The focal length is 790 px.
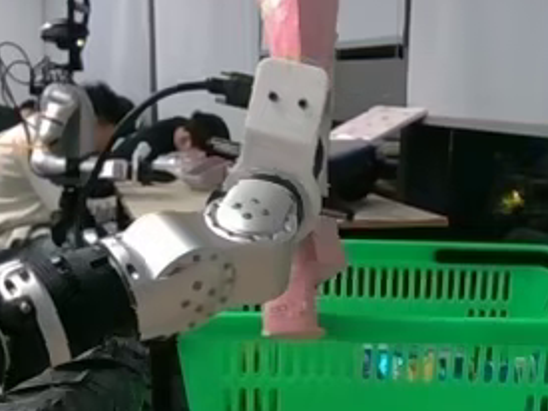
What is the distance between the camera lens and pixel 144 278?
1.331ft

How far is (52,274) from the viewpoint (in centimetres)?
39.3

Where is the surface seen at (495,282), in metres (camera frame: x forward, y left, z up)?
(0.795, -0.229, -0.080)

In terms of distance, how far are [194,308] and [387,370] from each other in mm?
236

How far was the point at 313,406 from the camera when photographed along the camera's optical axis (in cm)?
62.3

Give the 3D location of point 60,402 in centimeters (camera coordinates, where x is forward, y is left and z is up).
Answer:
(7.7, 2.1, -2.0)

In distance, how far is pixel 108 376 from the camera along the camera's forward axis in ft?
0.300

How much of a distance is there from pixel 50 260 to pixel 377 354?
0.295m

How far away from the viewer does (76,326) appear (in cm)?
38.7

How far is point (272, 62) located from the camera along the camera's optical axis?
1.544ft

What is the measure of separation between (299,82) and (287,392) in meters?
0.271

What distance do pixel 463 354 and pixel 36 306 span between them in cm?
34.9

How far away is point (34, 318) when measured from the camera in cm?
37.5

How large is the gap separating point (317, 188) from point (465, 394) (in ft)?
0.766

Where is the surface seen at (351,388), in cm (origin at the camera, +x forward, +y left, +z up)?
(61.5, -6.2, -14.7)

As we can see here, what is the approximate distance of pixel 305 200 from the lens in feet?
1.565

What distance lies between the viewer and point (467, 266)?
80.6cm
